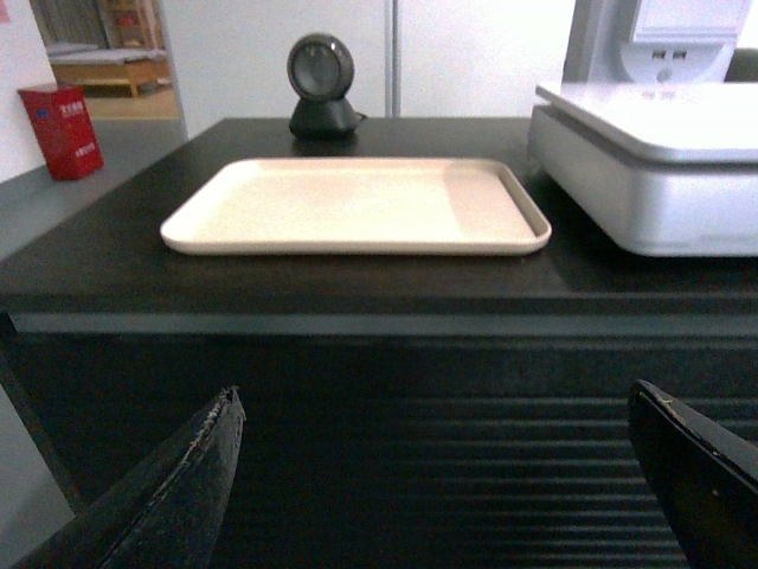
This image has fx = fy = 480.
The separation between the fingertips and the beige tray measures 360 mm.
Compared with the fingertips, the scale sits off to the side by 161 mm to the right.
